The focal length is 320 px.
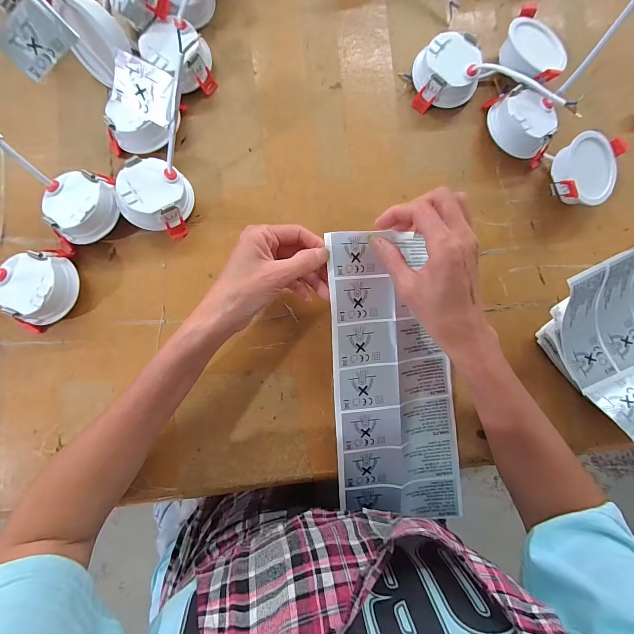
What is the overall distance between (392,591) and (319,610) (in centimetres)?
5.6

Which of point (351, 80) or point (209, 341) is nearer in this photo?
point (209, 341)

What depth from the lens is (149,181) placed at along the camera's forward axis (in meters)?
0.310

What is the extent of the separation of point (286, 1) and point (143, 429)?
18.58 inches

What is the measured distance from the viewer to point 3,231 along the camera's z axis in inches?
12.97

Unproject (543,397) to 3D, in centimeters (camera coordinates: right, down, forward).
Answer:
(24.3, 8.7, 33.9)

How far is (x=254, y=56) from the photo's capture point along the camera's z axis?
0.353 metres

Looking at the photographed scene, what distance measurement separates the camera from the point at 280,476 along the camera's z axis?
1.054 ft

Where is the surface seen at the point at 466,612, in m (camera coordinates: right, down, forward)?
(0.094, 0.184, 0.198)

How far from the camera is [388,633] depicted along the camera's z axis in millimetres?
196

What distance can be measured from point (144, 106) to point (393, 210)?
0.235 meters

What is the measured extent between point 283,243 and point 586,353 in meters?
0.318

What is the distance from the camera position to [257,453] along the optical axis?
1.060 ft

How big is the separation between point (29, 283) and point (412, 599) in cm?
40.9

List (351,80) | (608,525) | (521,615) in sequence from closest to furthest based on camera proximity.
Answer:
(521,615) < (608,525) < (351,80)

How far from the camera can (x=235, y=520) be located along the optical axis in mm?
349

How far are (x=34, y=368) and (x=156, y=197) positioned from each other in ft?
0.701

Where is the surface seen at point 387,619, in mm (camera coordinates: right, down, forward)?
(45, 194, 203)

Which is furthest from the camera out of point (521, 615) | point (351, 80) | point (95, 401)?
point (351, 80)

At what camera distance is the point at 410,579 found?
0.221m

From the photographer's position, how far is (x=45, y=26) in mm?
276

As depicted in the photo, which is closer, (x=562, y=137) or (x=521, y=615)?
(x=521, y=615)

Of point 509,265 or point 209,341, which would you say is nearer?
point 209,341
